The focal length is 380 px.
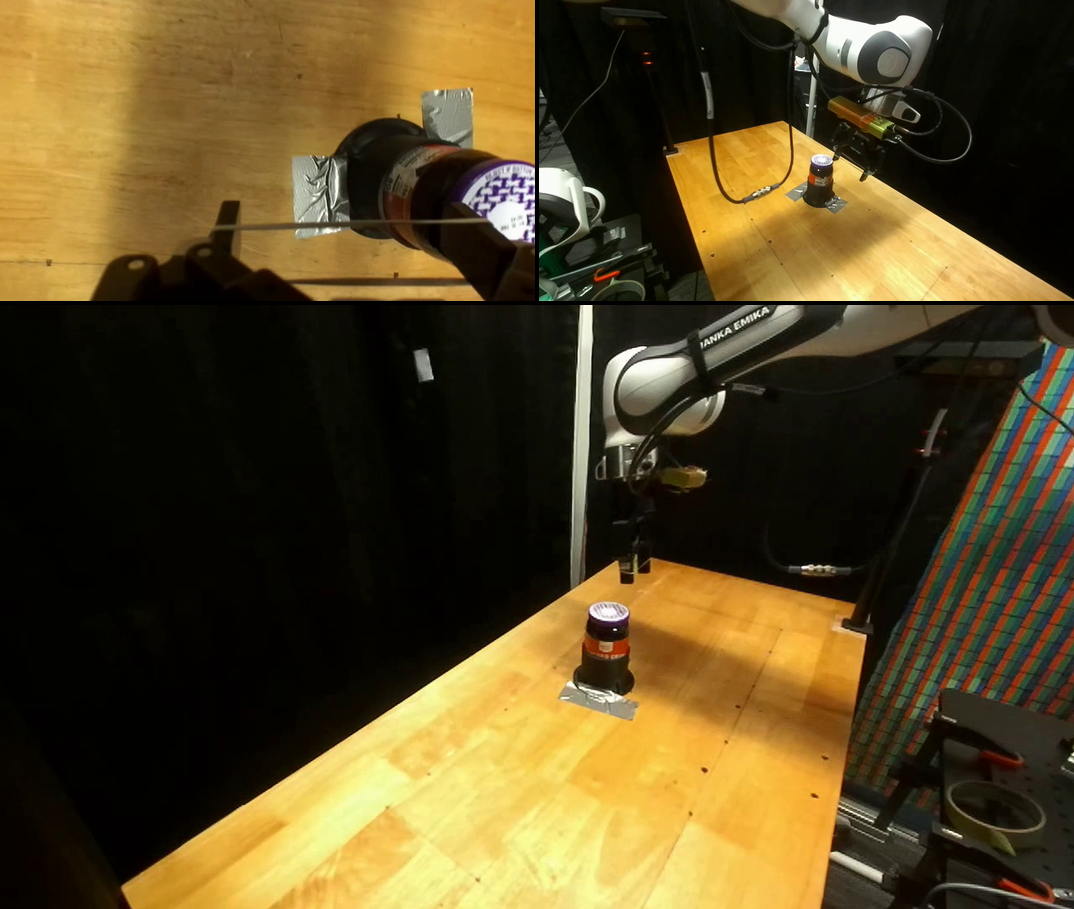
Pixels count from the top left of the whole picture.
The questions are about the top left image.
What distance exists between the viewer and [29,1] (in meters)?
0.271

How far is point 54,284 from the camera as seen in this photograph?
29.1 cm

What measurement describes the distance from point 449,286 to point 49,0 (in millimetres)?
403

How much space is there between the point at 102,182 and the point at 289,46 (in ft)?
0.583

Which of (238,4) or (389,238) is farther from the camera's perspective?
(389,238)

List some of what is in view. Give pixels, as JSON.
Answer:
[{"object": "thin pale rubber band", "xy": [269, 227]}]

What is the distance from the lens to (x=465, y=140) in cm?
33.6

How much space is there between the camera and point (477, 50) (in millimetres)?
331

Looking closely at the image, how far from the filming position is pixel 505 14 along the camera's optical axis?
0.332 m

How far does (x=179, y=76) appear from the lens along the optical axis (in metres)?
0.292

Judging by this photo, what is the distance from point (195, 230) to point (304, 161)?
0.104 metres

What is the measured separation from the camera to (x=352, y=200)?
1.013ft

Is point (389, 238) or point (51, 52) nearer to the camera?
point (51, 52)

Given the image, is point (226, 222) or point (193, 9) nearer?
point (226, 222)

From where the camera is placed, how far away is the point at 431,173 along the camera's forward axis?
217mm

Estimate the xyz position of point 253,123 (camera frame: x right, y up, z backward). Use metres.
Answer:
(-0.011, 0.021, -0.304)

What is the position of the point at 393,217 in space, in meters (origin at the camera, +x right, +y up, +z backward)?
(0.081, -0.043, -0.243)

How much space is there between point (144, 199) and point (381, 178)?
0.584 ft
